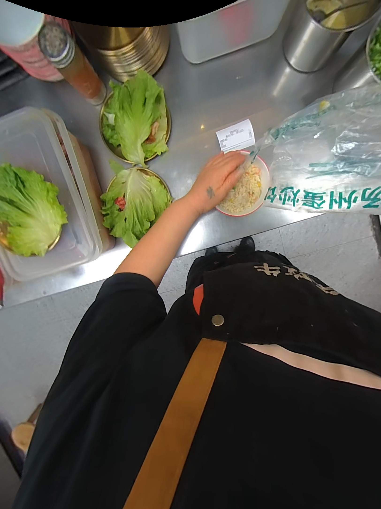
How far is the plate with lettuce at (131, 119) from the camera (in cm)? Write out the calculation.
Opposite edges: (142, 70), (142, 167)
Real span ≈ 20.9 cm
Apparent span = 167 − 70 = 97 px
Focal length ≈ 180 px
Depth = focal length × real span / apparent span = 180 × 20.9 / 97 = 38.8 cm
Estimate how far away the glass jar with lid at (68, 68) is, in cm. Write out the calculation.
Opposite edges: (41, 27), (104, 98)
Real span ≈ 18.9 cm
Apparent span = √((104 − 41)² + (98 − 27)²) = 95 px
Depth = focal length × real span / apparent span = 180 × 18.9 / 95 = 35.8 cm
